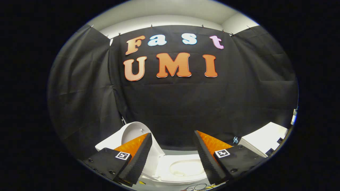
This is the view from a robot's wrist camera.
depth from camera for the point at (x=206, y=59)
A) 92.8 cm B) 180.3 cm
A)
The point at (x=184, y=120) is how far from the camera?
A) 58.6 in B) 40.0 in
B)
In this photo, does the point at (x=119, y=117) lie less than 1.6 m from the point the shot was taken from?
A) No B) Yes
B)
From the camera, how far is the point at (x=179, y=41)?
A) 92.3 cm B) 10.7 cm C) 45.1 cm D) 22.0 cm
A)
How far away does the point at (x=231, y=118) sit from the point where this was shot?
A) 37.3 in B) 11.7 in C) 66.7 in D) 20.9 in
A)
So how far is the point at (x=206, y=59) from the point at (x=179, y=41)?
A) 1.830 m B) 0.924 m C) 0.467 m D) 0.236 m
C)
